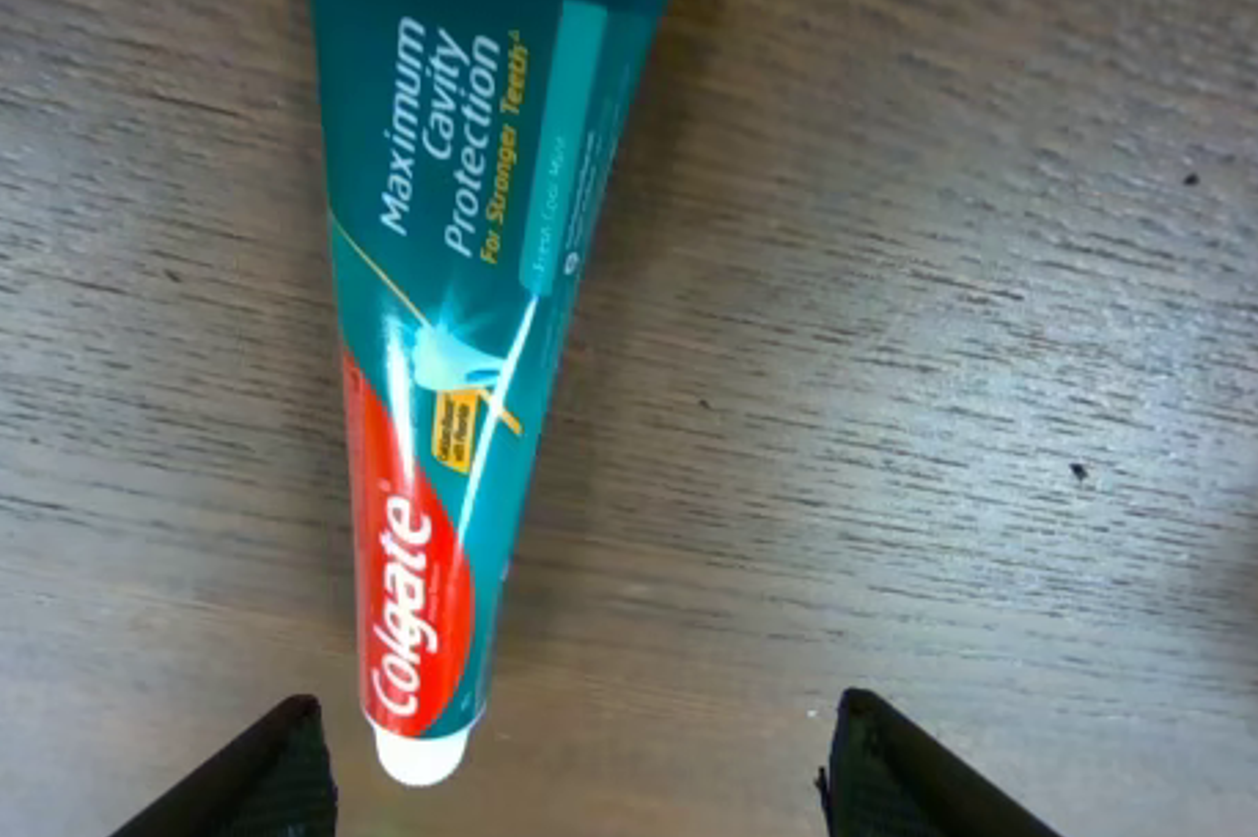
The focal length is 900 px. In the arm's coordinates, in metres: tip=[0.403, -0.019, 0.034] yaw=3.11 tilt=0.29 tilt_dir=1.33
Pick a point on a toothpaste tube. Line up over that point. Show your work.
Toothpaste tube: pixel (484, 23)
Where the gripper would land: (602, 459)
Error right in the picture ≈ -0.011 m
Error up in the picture ≈ 0.064 m
Picture right, in the arm's axes = (cos(yaw), sin(yaw)) = (cos(3.11), sin(3.11)) = (-1.000, 0.032)
Picture up, in the arm's axes = (-sin(yaw), cos(yaw)) = (-0.032, -1.000)
Move = error right × picture right + error up × picture up = -0.011 × (-1.000, 0.032) + 0.064 × (-0.032, -1.000) = (0.009, -0.064) m
New position = tip + move = (0.403, -0.019) + (0.009, -0.064) = (0.412, -0.083) m
Distance to move = √(0.009² + (-0.064)²) = 0.065 m
Already lined up (within 0.02 m)? 0.065 ≥ 0.02, so no
